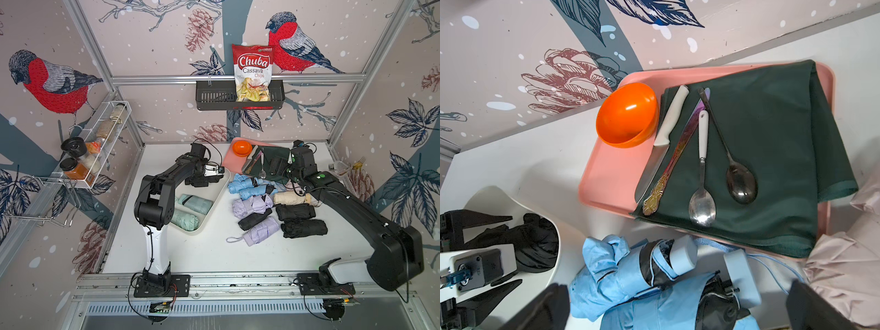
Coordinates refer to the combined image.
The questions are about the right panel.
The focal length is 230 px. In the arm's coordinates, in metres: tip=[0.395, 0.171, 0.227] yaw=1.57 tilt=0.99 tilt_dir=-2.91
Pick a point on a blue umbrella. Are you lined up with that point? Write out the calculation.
Blue umbrella: at (658, 315)
Going straight down, the gripper lands at: (730, 294)
Gap right in the image ≈ -0.079 m
Gap up in the image ≈ -0.020 m
Image right, in the arm's axes = (cos(yaw), sin(yaw)) = (cos(1.57), sin(1.57)) = (0.001, 1.000)
Image up, in the arm's axes = (-sin(yaw), cos(yaw)) = (-1.000, 0.001)
Move = gap right × image right + gap up × image up = -0.079 × (0.001, 1.000) + (-0.020) × (-1.000, 0.001) = (0.020, -0.079) m
Goal = tip + move = (0.395, 0.171) + (0.020, -0.079) = (0.415, 0.092) m
Length of the move = √(0.020² + (-0.079)²) = 0.081 m
Lined up (within 0.02 m)? 0.081 ≥ 0.02, so no
